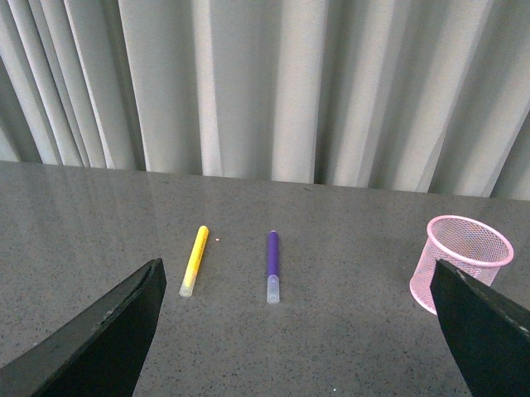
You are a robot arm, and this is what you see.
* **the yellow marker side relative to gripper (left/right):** Left
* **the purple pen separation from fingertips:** 36 centimetres
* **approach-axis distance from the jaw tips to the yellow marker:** 27 centimetres
